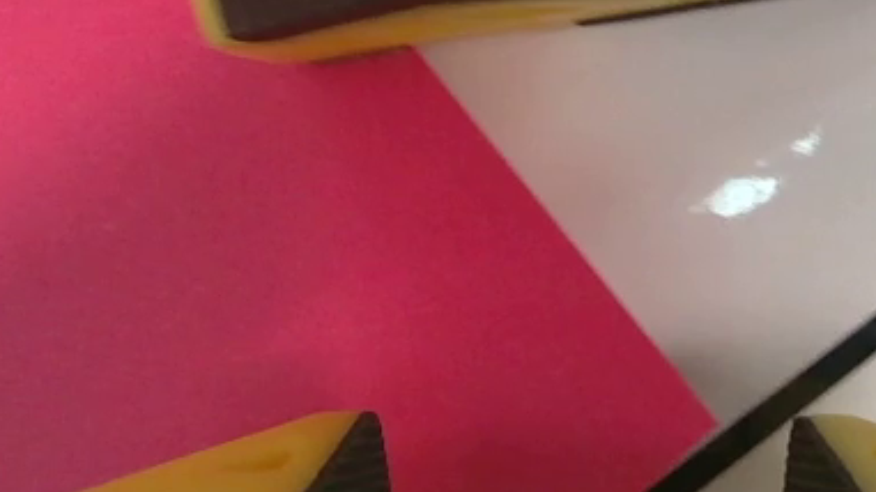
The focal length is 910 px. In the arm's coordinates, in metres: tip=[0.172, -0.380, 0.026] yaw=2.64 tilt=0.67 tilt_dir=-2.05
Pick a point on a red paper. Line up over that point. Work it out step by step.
Red paper: pixel (134, 247)
Where the gripper would land: (589, 432)
Error right in the image ≈ -0.060 m
Error up in the image ≈ 0.023 m
Image right, in the arm's axes = (cos(yaw), sin(yaw)) = (cos(2.64), sin(2.64)) = (-0.877, 0.481)
Image up, in the arm's axes = (-sin(yaw), cos(yaw)) = (-0.481, -0.877)
Move = error right · image right + error up · image up = -0.060 · (-0.877, 0.481) + 0.023 · (-0.481, -0.877) = (0.042, -0.049) m
New position = tip + move = (0.172, -0.380) + (0.042, -0.049) = (0.214, -0.429) m
Distance to move = √(0.042² + (-0.049)²) = 0.065 m
Lined up to begin with (within 0.02 m)? 0.065 ≥ 0.02, so no
